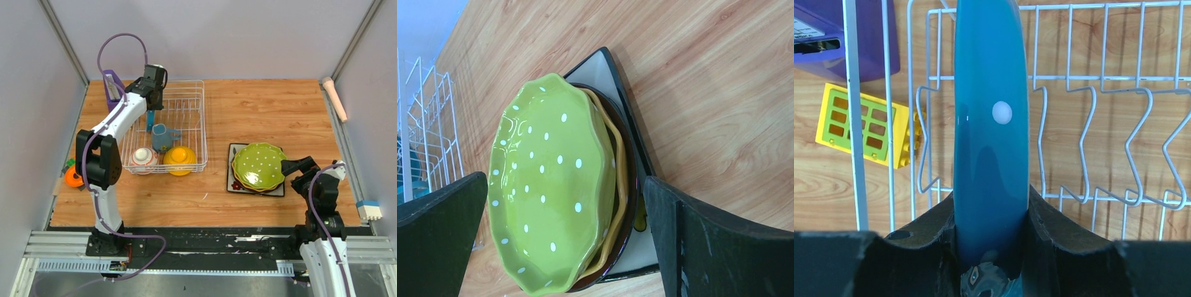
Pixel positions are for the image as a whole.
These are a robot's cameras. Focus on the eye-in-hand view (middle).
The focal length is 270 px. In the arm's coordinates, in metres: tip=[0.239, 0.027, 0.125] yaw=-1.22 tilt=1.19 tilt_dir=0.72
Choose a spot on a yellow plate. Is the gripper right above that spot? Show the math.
Yellow plate: at (620, 161)
Going straight down, the gripper lands at: (605, 181)
Offset right in the image ≈ -0.002 m
Offset up in the image ≈ 0.016 m
Image right, in the arm's axes = (cos(yaw), sin(yaw)) = (cos(-1.22), sin(-1.22)) = (0.344, -0.939)
Image up, in the arm's axes = (-sin(yaw), cos(yaw)) = (0.939, 0.344)
Move = offset right * image right + offset up * image up = -0.002 * (0.344, -0.939) + 0.016 * (0.939, 0.344) = (0.014, 0.007) m
Target = tip + move = (0.239, 0.027) + (0.014, 0.007) = (0.253, 0.034) m
Distance to move = sqrt(0.014^2 + 0.007^2) = 0.016 m
Lined up (within 0.02 m)? 0.016 < 0.02, so yes
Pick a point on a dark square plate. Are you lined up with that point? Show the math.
Dark square plate: at (606, 70)
Going straight down, the gripper lands at: (605, 181)
Offset right in the image ≈ -0.035 m
Offset up in the image ≈ 0.110 m
Image right, in the arm's axes = (cos(yaw), sin(yaw)) = (cos(-1.22), sin(-1.22)) = (0.344, -0.939)
Image up, in the arm's axes = (-sin(yaw), cos(yaw)) = (0.939, 0.344)
Move = offset right * image right + offset up * image up = -0.035 * (0.344, -0.939) + 0.110 * (0.939, 0.344) = (0.091, 0.071) m
Target = tip + move = (0.239, 0.027) + (0.091, 0.071) = (0.330, 0.098) m
Distance to move = sqrt(0.091^2 + 0.071^2) = 0.115 m
Lined up (within 0.02 m)? 0.115 >= 0.02, so no
